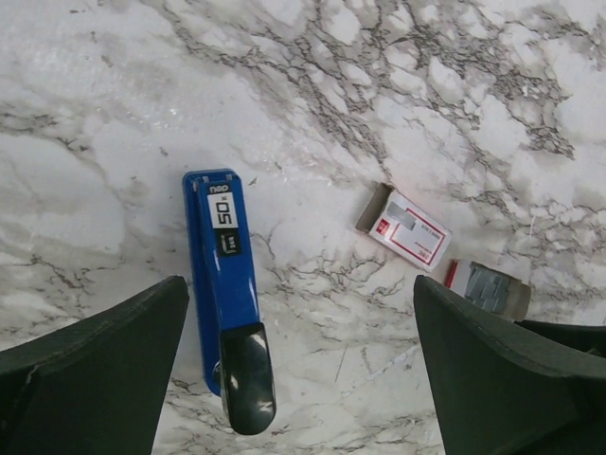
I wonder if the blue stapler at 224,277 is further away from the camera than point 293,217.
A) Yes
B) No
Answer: B
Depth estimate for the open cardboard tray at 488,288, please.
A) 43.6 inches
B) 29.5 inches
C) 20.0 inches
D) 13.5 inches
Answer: D
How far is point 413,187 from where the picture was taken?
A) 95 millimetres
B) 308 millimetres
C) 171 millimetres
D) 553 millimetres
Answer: B
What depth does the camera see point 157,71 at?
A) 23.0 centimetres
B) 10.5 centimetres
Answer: A
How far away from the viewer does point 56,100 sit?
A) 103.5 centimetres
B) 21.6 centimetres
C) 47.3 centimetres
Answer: B
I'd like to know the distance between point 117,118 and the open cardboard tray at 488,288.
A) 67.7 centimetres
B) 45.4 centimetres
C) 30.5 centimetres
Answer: C
